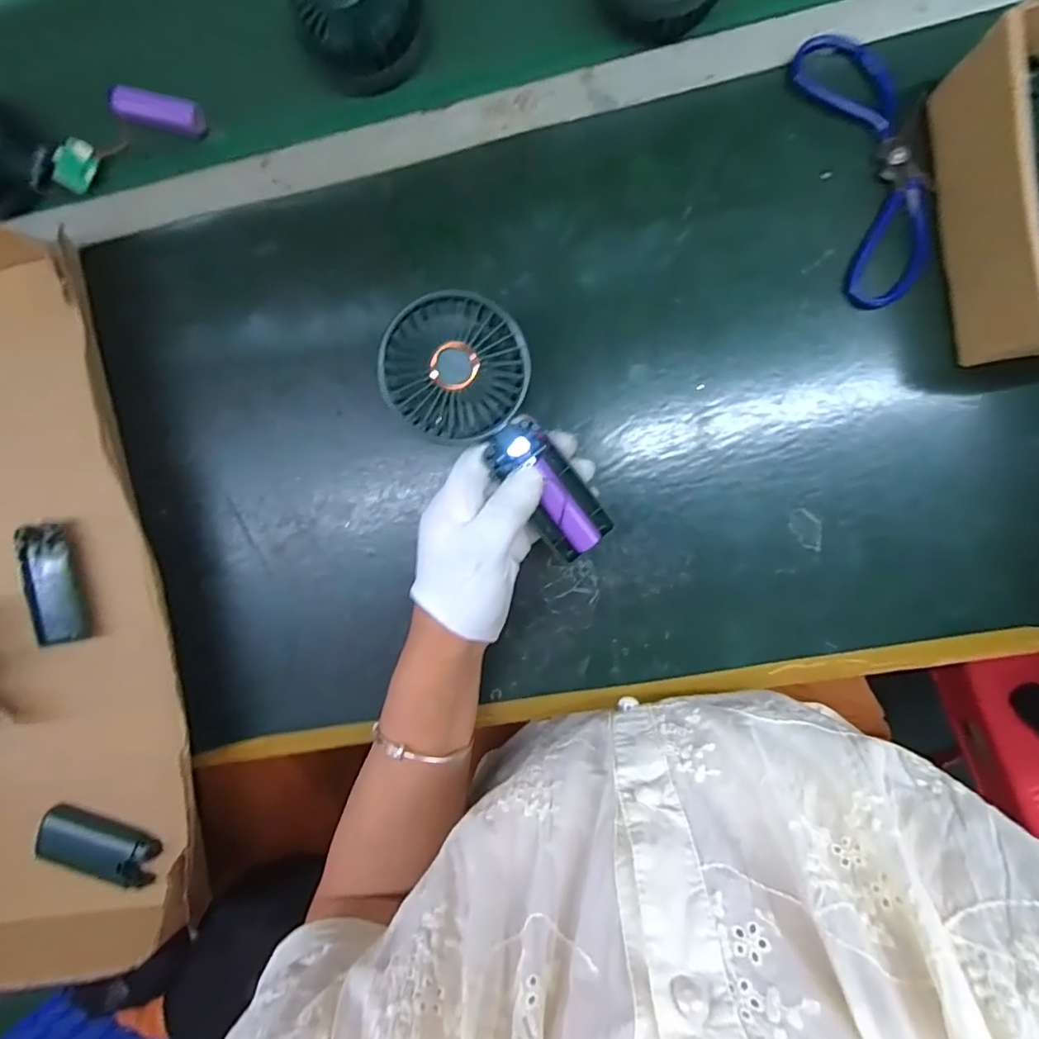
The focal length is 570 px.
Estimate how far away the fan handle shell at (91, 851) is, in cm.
44.4
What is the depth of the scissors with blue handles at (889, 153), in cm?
36.3
